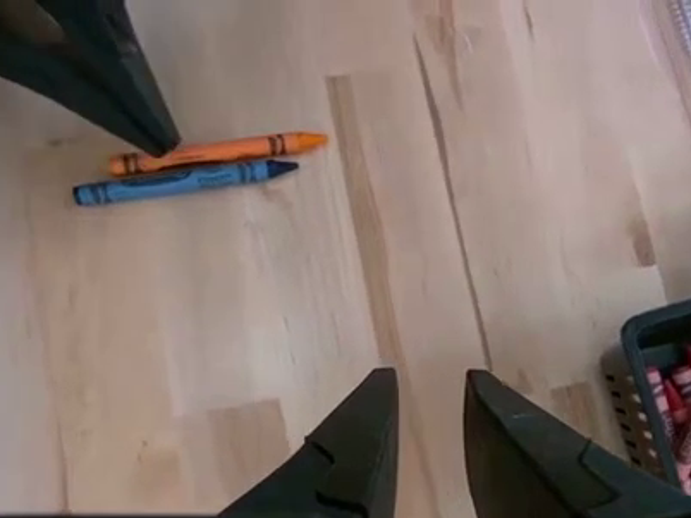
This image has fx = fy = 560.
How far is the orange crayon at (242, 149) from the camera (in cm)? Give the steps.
True size ~ 9.1 cm
Opposite edges: (109, 166), (327, 139)
Size in the image = sqrt((327 - 109)**2 + (166 - 139)**2) = 220 px
Depth = focal length * true size / size in the image = 560 * 9.1 / 220 = 23.2 cm
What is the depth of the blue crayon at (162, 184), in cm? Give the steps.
True size ~ 9.1 cm
Opposite edges: (74, 198), (295, 165)
Size in the image = sqrt((295 - 74)**2 + (198 - 165)**2) = 223 px
Depth = focal length * true size / size in the image = 560 * 9.1 / 223 = 22.9 cm
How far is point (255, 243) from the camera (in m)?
0.24
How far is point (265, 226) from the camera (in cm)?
23.8
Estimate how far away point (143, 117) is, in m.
0.20
